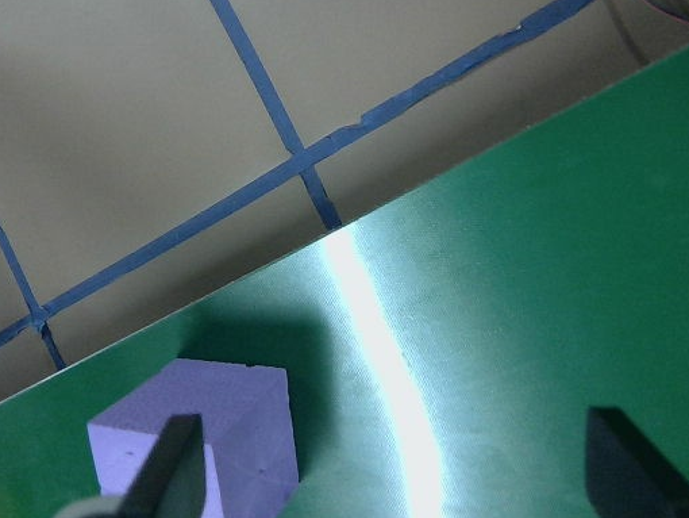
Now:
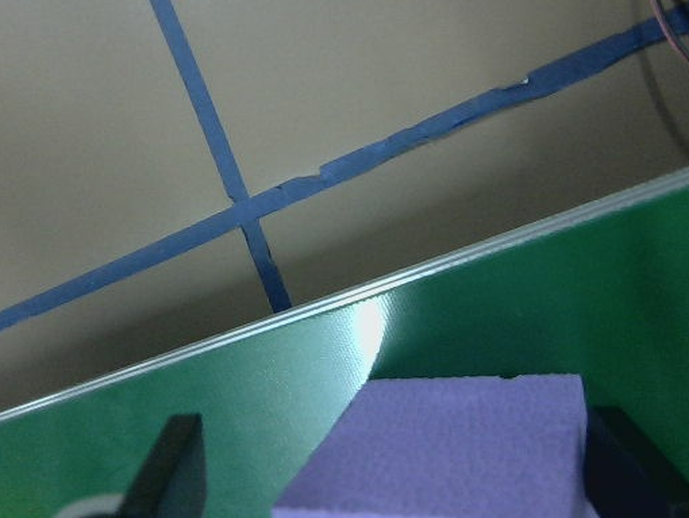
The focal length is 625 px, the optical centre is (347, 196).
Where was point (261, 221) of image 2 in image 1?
[316, 166]
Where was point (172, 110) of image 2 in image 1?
[234, 84]
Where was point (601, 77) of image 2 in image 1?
[577, 17]
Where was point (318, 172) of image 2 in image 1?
[359, 120]
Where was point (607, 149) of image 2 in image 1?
[587, 73]
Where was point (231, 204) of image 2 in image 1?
[290, 156]
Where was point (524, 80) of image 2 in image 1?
[518, 26]
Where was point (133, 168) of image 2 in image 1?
[204, 136]
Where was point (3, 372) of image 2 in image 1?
[105, 324]
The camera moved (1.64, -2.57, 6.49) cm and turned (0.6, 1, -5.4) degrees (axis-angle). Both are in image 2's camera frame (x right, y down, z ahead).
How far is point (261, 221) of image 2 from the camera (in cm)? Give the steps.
Match in image 1: (316, 166)
Lens distortion: small
With the camera's turn undone = (316, 166) rotated by (-0.6, -1, 5.4) degrees = (308, 169)
Disparity in y = 169 - 221 = -52 px
Pixels from centre = 169 - 196 = -27 px
Depth = (focal length * move down - pixels from centre * move ahead) / disparity = (625 * (-2.57) - (-27) * 6.49) / (-52) = (-1606.25 - (-175.23)) / (-52) = -1431.02 / (-52) = 27.5 cm
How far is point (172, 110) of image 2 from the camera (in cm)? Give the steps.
Match in image 1: (234, 84)
Lens distortion: small
With the camera's turn undone = (234, 84) rotated by (-0.6, -1, 5.4) degrees = (234, 80)
Disparity in x = 234 - 172 = 62 px
Pixels from centre = 234 - 347 = -113 px
Depth = (focal length * move right - pixels from centre * move ahead) / disparity = (625 * 1.64 - (-113) * 6.49) / 62 = (1025 - (-733.37)) / 62 = 1758.37 / 62 = 28.4 cm
